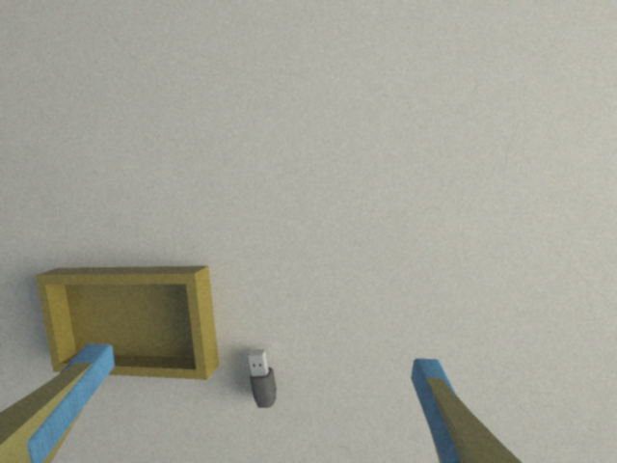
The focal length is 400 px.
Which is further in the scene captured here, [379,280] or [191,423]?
[191,423]

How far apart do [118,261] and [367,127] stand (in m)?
0.16

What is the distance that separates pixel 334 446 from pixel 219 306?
101 mm

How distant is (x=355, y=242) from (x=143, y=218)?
0.12m

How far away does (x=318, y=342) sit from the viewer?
0.21m

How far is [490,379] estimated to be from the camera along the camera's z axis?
19.8 cm

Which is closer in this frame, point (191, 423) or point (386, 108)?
point (386, 108)

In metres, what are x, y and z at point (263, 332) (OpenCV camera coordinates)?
(-0.025, 0.055, 0.218)

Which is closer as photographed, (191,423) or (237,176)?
(237,176)

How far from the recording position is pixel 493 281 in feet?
0.62

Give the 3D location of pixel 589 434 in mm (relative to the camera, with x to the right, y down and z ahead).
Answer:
(136, 98, 192)

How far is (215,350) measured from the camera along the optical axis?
0.733 feet

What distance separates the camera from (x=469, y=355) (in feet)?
0.65

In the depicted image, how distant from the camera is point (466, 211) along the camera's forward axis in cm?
18.6

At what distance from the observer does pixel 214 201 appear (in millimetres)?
211

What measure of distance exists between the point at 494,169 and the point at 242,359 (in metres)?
0.16

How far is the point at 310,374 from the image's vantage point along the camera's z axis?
0.22 metres
